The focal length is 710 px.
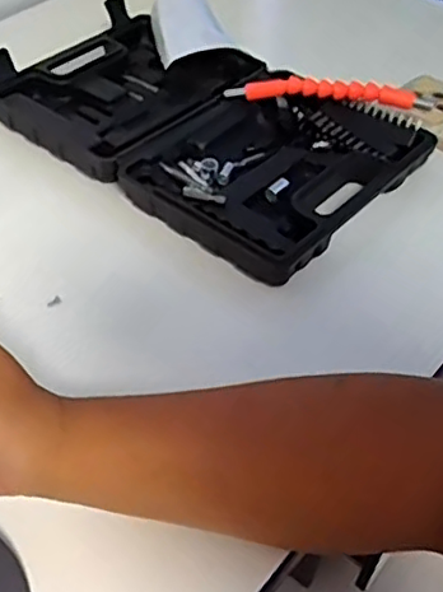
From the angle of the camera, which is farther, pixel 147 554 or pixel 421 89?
pixel 421 89

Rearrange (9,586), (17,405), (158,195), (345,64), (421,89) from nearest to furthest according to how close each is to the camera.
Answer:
(17,405), (9,586), (158,195), (421,89), (345,64)

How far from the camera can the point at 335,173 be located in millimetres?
584

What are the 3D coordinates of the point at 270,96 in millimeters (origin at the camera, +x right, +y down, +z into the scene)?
(42, -174, 625)

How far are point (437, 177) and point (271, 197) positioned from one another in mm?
191

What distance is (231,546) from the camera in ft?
1.19

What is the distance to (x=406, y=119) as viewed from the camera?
0.62m

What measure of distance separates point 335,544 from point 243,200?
27.6 cm

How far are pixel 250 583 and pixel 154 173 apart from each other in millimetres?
326

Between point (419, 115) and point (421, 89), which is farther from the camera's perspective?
point (421, 89)

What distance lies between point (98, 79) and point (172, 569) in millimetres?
464

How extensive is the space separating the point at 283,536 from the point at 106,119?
1.400 ft

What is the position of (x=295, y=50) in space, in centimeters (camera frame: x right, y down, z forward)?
(11.3, -37.8, 111.2)

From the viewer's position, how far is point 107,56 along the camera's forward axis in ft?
2.33

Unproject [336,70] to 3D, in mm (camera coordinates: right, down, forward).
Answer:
(173, -340, 1096)

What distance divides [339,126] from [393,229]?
14.4cm

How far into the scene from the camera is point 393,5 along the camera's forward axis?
0.91 meters

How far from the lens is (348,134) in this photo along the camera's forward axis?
0.60 meters

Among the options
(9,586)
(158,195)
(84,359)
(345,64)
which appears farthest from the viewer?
(345,64)

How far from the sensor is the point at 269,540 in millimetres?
359

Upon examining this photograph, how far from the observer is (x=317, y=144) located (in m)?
0.62

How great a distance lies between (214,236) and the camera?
50.9 centimetres
